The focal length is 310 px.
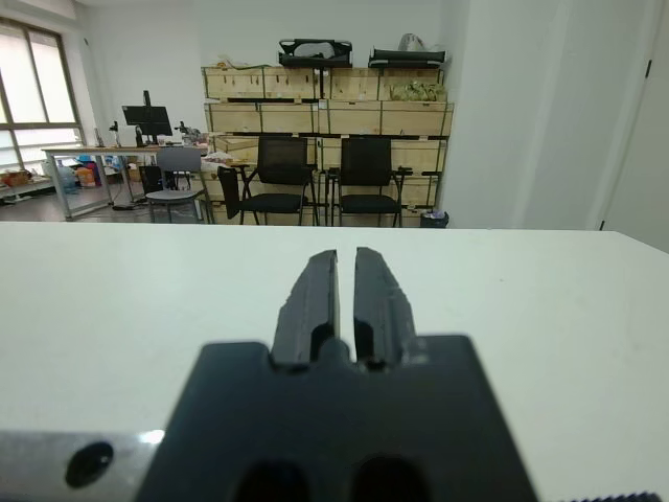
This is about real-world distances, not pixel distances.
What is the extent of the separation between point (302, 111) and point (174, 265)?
2.460m

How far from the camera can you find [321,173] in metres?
2.577

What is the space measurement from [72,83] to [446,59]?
185.66 inches

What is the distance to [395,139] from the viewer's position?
254.0cm

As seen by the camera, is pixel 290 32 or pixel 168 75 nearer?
pixel 290 32

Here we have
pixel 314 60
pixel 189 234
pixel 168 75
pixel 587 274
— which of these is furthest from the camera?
pixel 168 75

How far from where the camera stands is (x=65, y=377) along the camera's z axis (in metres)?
0.235

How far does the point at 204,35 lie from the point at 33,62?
8.370 ft

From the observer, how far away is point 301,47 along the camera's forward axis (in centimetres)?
242.6

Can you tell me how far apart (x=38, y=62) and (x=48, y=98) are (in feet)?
1.412

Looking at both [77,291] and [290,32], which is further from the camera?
[290,32]

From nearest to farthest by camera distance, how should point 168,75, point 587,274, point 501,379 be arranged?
point 501,379
point 587,274
point 168,75

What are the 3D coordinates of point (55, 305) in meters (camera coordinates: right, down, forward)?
(-0.319, 0.041, 0.337)

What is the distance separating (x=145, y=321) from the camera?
1.022 feet

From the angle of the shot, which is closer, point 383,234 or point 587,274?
point 587,274

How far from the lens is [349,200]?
2.351m

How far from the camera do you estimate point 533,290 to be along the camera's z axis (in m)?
0.393

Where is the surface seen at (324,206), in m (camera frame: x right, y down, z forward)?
(-0.169, -0.513, 2.569)

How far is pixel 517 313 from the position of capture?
0.337 metres

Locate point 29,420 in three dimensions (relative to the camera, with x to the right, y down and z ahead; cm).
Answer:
(-20.7, 10.0, 19.5)

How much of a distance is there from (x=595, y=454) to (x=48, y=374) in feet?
1.264

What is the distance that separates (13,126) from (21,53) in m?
0.872

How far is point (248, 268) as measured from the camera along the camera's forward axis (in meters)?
0.449
